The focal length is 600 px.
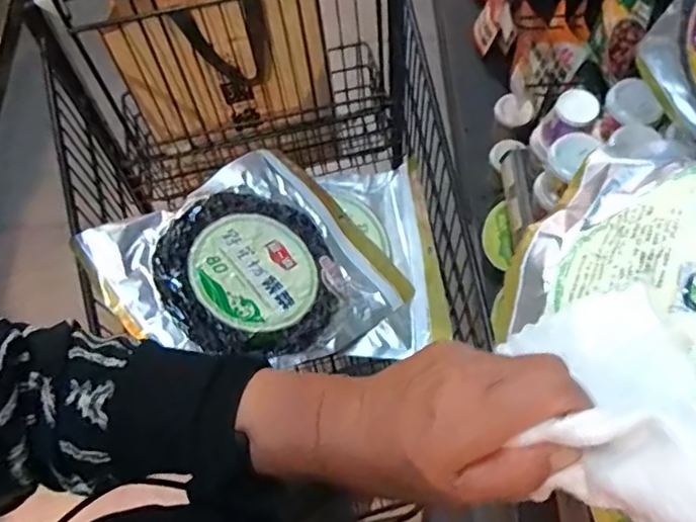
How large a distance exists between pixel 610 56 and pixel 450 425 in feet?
3.40

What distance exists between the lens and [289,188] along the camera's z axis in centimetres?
75.4

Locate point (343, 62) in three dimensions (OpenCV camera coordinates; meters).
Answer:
(-0.007, -0.299, 0.898)

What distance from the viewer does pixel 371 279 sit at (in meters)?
0.74

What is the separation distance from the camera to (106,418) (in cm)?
33.6

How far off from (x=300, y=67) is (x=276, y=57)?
0.04 meters

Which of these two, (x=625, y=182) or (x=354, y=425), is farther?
(x=625, y=182)

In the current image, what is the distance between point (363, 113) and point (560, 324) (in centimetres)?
64.3

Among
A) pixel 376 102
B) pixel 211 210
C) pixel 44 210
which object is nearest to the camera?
pixel 211 210

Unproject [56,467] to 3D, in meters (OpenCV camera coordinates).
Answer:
(-0.166, 0.118, 0.344)

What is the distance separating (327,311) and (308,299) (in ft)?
0.08

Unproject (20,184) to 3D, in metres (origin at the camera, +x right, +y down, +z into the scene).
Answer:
(-0.907, -0.212, 1.683)

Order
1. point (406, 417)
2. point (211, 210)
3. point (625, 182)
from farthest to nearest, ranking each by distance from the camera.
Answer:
point (211, 210) → point (625, 182) → point (406, 417)

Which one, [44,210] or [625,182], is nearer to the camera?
[625,182]

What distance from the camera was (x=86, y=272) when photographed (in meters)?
0.61

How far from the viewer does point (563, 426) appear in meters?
0.27

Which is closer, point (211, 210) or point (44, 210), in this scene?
point (211, 210)

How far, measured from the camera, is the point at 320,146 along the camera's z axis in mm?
995

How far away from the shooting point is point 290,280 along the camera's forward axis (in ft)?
2.22

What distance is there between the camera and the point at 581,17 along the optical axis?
1.31m

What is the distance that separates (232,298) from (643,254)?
42.3 cm

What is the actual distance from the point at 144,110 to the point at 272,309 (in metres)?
0.43

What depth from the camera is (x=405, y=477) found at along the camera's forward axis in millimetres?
292
